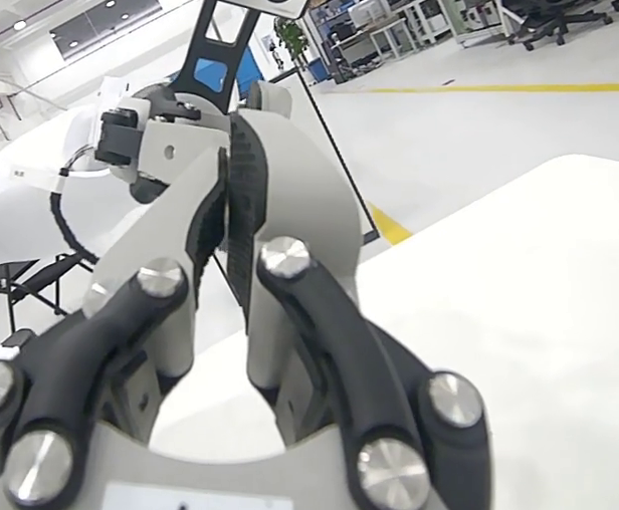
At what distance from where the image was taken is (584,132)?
2445mm

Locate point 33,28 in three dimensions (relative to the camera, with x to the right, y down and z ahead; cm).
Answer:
(-385.3, -319.1, 577.1)

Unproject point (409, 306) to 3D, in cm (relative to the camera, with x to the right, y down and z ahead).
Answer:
(9.5, 4.4, 51.9)

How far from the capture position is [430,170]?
2935 millimetres

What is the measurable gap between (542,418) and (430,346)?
0.11 metres

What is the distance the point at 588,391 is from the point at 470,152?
2.74 m

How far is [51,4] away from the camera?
585.0cm

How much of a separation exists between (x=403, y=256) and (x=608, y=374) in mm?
267

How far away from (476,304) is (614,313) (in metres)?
0.10

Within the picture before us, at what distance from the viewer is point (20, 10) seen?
5.75 metres

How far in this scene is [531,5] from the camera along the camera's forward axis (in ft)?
14.21

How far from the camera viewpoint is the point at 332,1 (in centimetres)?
615.5

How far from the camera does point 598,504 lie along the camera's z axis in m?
0.29

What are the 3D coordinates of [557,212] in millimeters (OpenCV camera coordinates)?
(243, -47, 536)

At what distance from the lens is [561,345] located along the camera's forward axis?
0.40m

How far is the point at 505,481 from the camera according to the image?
1.081ft
